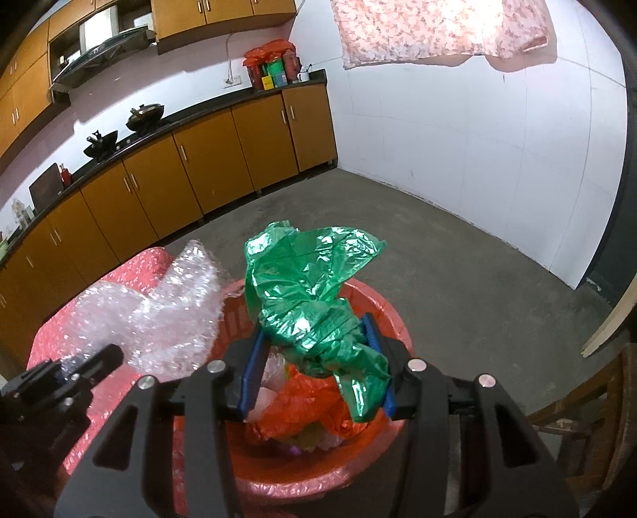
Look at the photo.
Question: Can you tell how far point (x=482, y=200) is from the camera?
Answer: Somewhere near 99.6 cm.

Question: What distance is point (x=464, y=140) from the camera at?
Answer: Somewhere near 91.3 cm.

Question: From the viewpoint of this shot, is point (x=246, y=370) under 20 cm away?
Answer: Yes

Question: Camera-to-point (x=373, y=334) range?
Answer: 9.5 cm, roughly.

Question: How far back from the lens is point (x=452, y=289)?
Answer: The depth is 84.2 cm.

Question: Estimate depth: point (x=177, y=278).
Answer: 14.7 cm.

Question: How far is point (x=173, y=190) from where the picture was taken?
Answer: About 139.1 cm from the camera.

